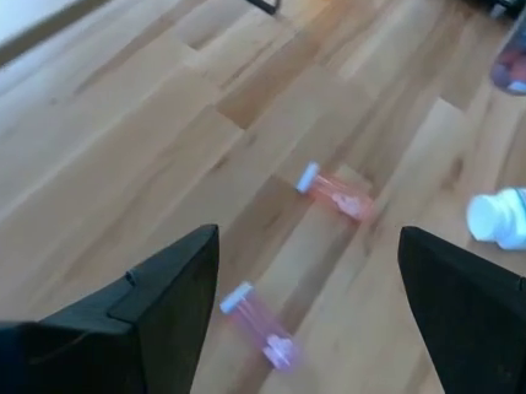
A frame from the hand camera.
How long is the pink bottle at pixel 242,303 from one end to the other in cm? Number only.
6.8

How wide is the pink bottle at pixel 242,303, so I know how far to open the claw in cm? Number only.
2.2

Need depth of the small white bottle at pixel 521,217 from the camera. I need it in cm. Number only.
33.2

